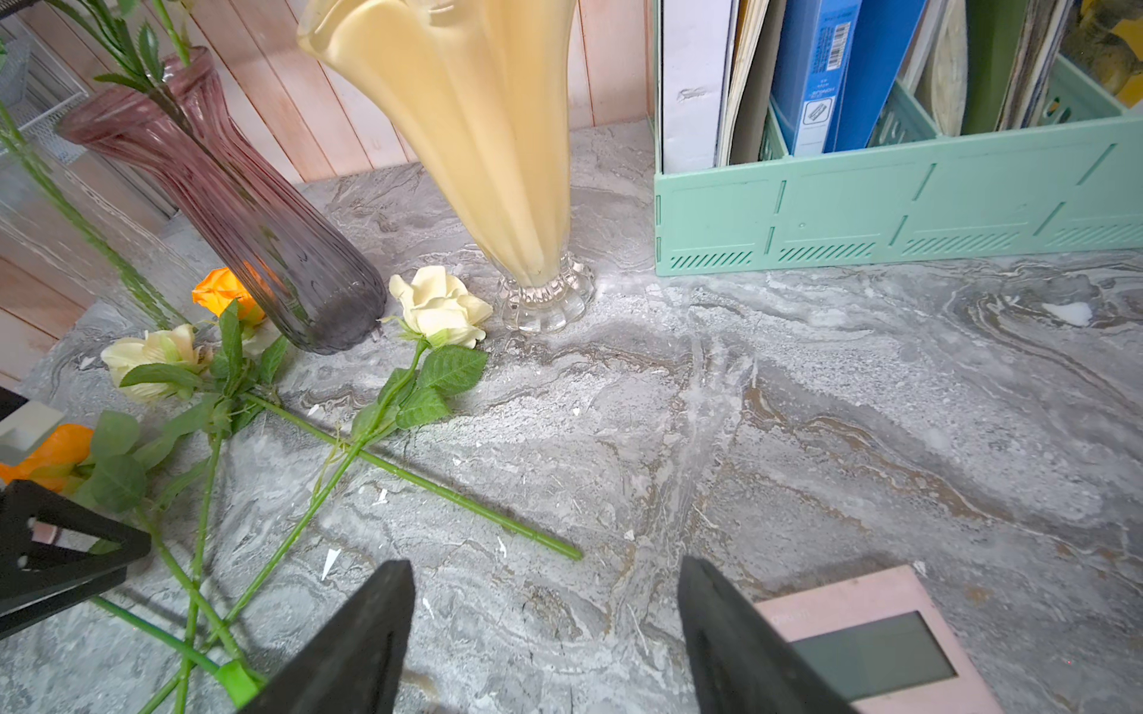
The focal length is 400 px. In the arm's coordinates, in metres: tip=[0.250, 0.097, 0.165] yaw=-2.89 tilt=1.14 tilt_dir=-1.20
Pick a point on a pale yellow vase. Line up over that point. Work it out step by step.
Pale yellow vase: at (458, 65)
Where the gripper would land: (625, 638)
Offset right in the image ≈ -0.029 m
Offset up in the image ≈ 0.180 m
Image right, in the arm's axes = (cos(yaw), sin(yaw)) = (cos(-2.89), sin(-2.89)) = (-0.969, -0.249)
Image up, in the arm's axes = (-sin(yaw), cos(yaw)) = (0.249, -0.969)
Move = offset right × image right + offset up × image up = -0.029 × (-0.969, -0.249) + 0.180 × (0.249, -0.969) = (0.073, -0.167) m
Target = tip + move = (0.250, 0.097) + (0.073, -0.167) = (0.323, -0.070) m
Length of the move = √(0.073² + (-0.167)²) = 0.182 m
Already lined up (within 0.02 m)? 0.182 ≥ 0.02, so no
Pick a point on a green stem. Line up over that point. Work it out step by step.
Green stem: at (109, 606)
Where the gripper would land: (625, 638)
Offset right in the image ≈ -0.373 m
Offset up in the image ≈ 0.022 m
Image right, in the arm's axes = (cos(yaw), sin(yaw)) = (cos(-2.89), sin(-2.89)) = (-0.969, -0.249)
Image up, in the arm's axes = (-sin(yaw), cos(yaw)) = (0.249, -0.969)
Move = offset right × image right + offset up × image up = -0.373 × (-0.969, -0.249) + 0.022 × (0.249, -0.969) = (0.367, 0.072) m
Target = tip + move = (0.250, 0.097) + (0.367, 0.072) = (0.617, 0.169) m
Length of the move = √(0.367² + 0.072²) = 0.374 m
Already lined up (within 0.02 m)? 0.374 ≥ 0.02, so no
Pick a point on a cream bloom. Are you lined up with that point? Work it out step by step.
Cream bloom: at (446, 313)
Where the gripper would land: (625, 638)
Offset right in the image ≈ -0.111 m
Offset up in the image ≈ 0.195 m
Image right, in the arm's axes = (cos(yaw), sin(yaw)) = (cos(-2.89), sin(-2.89)) = (-0.969, -0.249)
Image up, in the arm's axes = (-sin(yaw), cos(yaw)) = (0.249, -0.969)
Move = offset right × image right + offset up × image up = -0.111 × (-0.969, -0.249) + 0.195 × (0.249, -0.969) = (0.156, -0.161) m
Target = tip + move = (0.250, 0.097) + (0.156, -0.161) = (0.406, -0.064) m
Length of the move = √(0.156² + (-0.161)²) = 0.224 m
Lined up (within 0.02 m)? 0.224 ≥ 0.02, so no
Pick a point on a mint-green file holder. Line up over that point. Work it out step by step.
Mint-green file holder: at (926, 197)
Where the gripper would land: (625, 638)
Offset right in the image ≈ 0.221 m
Offset up in the image ≈ 0.213 m
Image right, in the arm's axes = (cos(yaw), sin(yaw)) = (cos(-2.89), sin(-2.89)) = (-0.969, -0.249)
Image up, in the arm's axes = (-sin(yaw), cos(yaw)) = (0.249, -0.969)
Move = offset right × image right + offset up × image up = 0.221 × (-0.969, -0.249) + 0.213 × (0.249, -0.969) = (-0.161, -0.261) m
Target = tip + move = (0.250, 0.097) + (-0.161, -0.261) = (0.089, -0.164) m
Length of the move = √((-0.161)² + (-0.261)²) = 0.307 m
Already lined up (within 0.02 m)? 0.307 ≥ 0.02, so no
